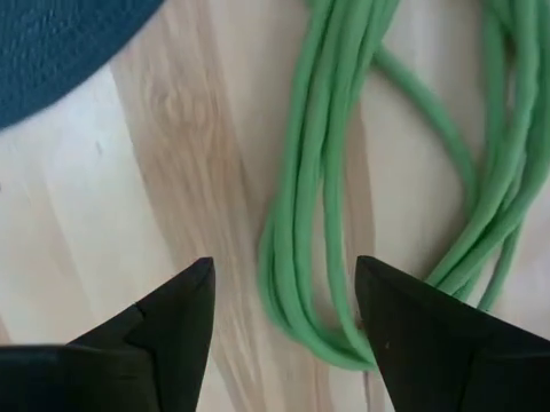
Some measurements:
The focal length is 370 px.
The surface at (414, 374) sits 3.0 inches from the camera.
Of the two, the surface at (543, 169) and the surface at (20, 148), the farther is the surface at (543, 169).
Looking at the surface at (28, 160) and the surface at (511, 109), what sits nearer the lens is the surface at (28, 160).
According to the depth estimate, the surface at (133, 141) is 6.5 inches from the camera.
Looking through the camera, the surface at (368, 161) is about 7.4 inches away.
